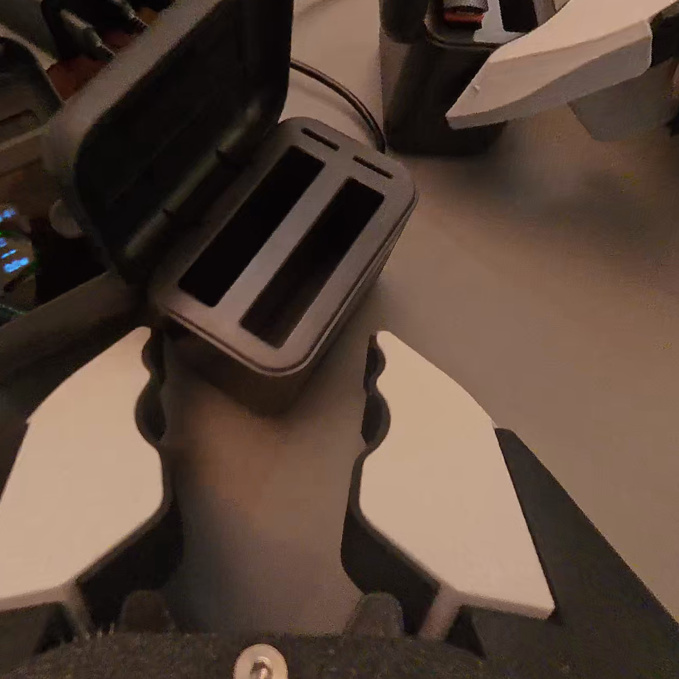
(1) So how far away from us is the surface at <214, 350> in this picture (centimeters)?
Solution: 10.9
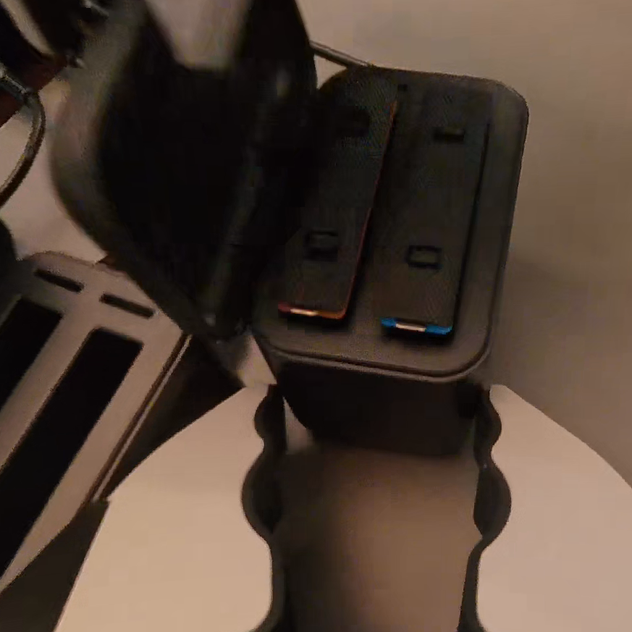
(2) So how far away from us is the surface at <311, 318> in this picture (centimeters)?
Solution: 10.7
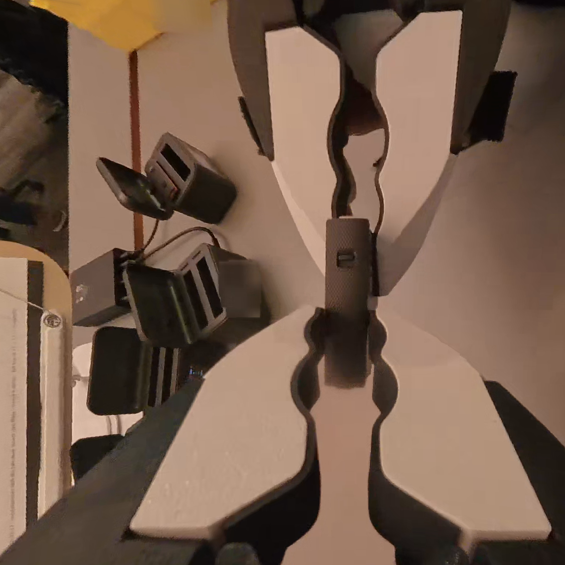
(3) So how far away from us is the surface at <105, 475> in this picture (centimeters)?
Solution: 7.2
